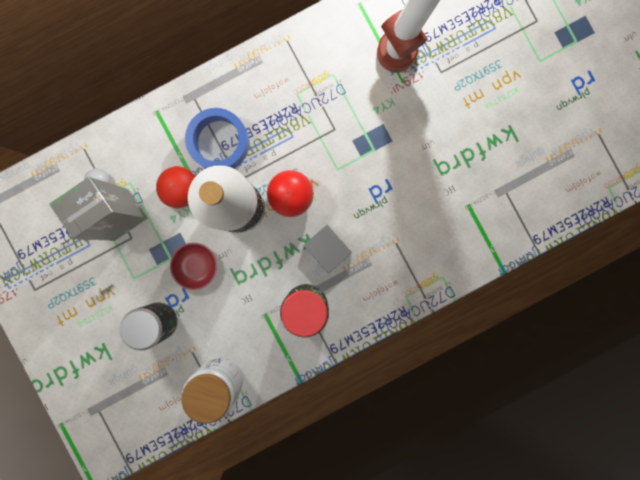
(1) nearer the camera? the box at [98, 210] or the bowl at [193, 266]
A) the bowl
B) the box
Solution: B
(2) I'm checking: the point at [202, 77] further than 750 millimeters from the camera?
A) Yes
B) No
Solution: A
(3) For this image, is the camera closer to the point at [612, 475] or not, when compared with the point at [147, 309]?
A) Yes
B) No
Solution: A
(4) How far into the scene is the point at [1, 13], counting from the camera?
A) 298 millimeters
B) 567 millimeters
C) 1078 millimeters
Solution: C
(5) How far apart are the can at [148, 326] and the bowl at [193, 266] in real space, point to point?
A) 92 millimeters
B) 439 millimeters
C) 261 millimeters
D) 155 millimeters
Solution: D
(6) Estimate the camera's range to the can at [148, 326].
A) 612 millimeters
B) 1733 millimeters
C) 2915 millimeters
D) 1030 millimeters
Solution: D
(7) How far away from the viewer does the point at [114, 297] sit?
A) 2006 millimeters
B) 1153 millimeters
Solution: B
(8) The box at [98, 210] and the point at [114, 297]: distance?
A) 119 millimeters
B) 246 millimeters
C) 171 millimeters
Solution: B
